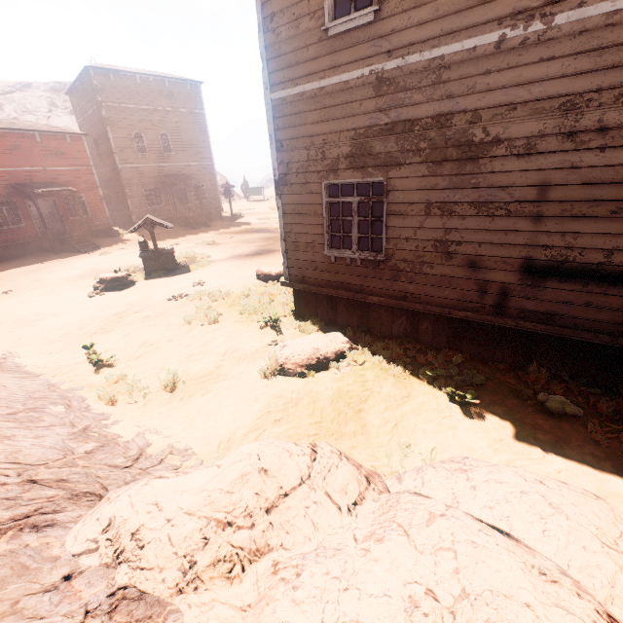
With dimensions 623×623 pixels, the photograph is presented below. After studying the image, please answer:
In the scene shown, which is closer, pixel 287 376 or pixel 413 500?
pixel 413 500

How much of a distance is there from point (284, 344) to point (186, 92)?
28.1 m

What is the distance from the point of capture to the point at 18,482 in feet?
8.07

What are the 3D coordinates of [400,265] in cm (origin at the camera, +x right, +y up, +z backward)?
(176, 91, -614)

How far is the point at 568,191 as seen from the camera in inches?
171

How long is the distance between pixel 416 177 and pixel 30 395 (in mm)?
7270

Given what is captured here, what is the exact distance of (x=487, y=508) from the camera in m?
2.63

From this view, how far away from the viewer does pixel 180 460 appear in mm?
4070

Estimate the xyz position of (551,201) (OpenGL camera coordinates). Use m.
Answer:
(3.44, 1.59, -4.47)

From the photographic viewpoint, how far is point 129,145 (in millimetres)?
23812

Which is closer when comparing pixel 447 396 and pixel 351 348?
pixel 447 396

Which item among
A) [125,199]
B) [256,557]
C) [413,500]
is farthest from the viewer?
[125,199]

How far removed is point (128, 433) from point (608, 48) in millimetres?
8038

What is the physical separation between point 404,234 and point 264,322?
421 centimetres

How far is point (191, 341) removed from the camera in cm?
758

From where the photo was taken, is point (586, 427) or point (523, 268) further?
point (523, 268)

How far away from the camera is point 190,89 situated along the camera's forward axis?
2577cm

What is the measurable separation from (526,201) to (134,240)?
23256mm

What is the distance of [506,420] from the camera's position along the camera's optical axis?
4.58 metres

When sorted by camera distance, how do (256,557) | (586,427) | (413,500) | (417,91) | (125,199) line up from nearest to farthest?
(256,557) < (413,500) < (586,427) < (417,91) < (125,199)

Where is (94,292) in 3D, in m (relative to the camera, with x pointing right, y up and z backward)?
(-8.21, 0.72, -11.81)

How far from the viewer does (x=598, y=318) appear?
15.2 ft

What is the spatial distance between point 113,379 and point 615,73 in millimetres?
8893
